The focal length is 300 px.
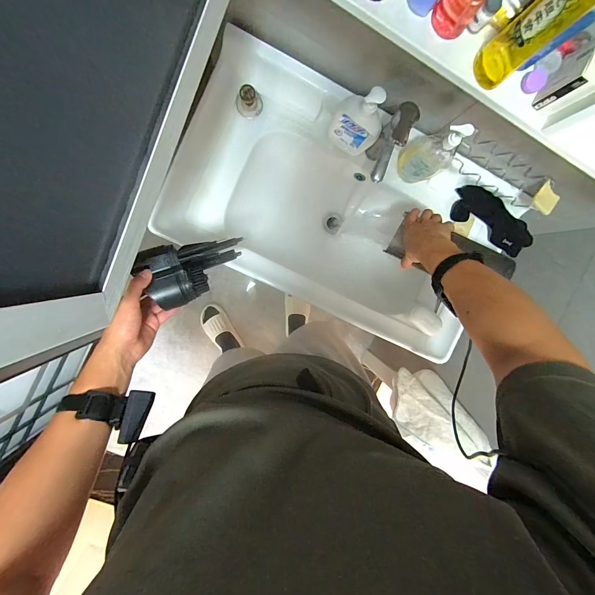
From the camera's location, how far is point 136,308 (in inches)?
18.17

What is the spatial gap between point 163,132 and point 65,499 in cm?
42.8

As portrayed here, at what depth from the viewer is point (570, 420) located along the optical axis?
24.3 cm

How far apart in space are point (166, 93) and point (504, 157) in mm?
706

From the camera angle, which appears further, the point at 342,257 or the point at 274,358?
the point at 342,257

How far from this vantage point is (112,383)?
16.76 inches

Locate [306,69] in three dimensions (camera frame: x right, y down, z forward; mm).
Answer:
(19, -512, 654)

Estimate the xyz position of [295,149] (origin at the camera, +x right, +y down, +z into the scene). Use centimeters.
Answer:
(-0.6, -38.7, 76.5)

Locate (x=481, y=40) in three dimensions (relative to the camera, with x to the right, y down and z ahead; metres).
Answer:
(0.242, -0.339, 0.381)

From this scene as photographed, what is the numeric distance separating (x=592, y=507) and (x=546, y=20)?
424 millimetres

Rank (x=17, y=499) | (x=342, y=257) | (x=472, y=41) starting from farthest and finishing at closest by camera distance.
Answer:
(x=342, y=257), (x=472, y=41), (x=17, y=499)

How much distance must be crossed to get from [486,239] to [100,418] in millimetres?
916

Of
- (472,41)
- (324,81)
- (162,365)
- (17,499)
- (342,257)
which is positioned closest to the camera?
(17,499)

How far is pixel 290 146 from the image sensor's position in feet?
2.496

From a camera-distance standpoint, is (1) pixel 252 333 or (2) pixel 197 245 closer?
(2) pixel 197 245

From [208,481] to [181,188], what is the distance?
0.629 m

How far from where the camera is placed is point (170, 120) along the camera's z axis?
32.0 centimetres

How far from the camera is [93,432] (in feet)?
1.278

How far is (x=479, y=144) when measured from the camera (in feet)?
2.097

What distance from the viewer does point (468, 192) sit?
74.1 cm

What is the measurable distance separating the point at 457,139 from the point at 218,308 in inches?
46.85

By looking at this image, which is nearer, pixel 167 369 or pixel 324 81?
pixel 324 81

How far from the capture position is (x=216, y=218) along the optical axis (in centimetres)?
72.5
